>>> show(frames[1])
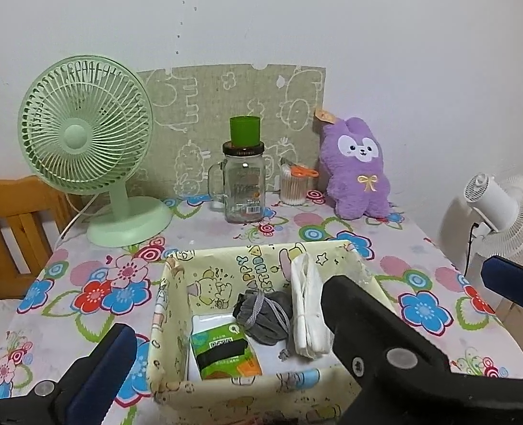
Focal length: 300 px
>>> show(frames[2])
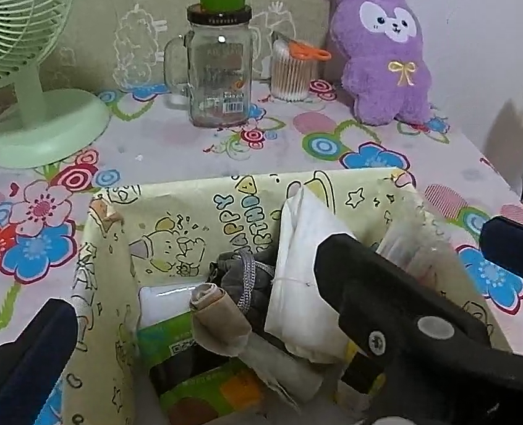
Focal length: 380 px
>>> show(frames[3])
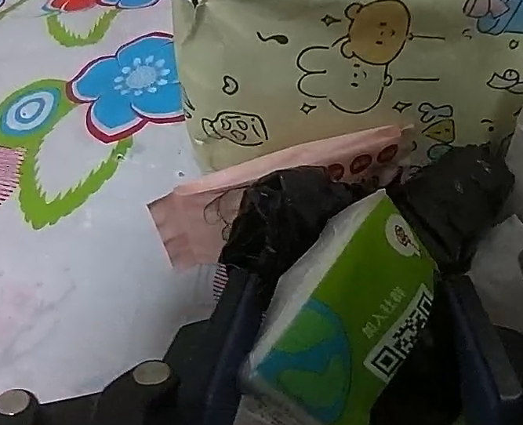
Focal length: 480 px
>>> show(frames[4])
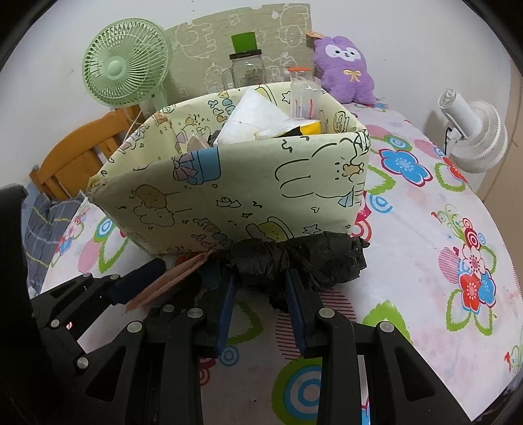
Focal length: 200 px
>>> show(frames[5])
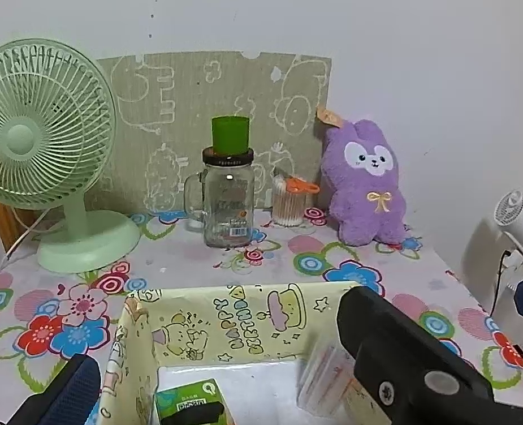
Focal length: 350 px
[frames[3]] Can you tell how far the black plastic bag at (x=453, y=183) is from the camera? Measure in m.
0.141 meters
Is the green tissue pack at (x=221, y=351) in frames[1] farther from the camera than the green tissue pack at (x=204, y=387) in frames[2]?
yes
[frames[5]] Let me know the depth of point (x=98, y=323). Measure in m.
0.356 meters
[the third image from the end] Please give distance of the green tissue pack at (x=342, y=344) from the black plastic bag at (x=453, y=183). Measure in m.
0.073 meters
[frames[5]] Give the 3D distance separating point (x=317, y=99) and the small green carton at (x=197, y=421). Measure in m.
0.535 meters
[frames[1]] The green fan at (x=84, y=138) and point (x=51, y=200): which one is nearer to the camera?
the green fan at (x=84, y=138)
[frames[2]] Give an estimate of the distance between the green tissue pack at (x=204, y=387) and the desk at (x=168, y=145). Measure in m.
0.295 meters
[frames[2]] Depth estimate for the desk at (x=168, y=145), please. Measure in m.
0.418 meters
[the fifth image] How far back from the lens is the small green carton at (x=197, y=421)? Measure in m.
0.223 meters
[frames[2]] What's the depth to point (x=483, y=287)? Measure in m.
0.293 meters
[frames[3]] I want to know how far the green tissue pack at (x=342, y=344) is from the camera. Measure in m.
0.093 meters
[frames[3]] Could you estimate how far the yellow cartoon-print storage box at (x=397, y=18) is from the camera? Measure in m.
0.125 meters
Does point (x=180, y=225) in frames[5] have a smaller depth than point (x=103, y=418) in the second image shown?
no
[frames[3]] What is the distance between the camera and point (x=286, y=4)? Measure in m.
0.123 meters
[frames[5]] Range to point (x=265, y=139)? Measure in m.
0.611 meters
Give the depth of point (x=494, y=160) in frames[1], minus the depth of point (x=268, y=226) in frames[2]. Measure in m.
0.494 meters
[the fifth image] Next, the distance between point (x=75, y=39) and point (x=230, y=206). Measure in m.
0.388 meters
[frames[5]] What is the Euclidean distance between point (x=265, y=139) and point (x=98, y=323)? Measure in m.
0.411 meters
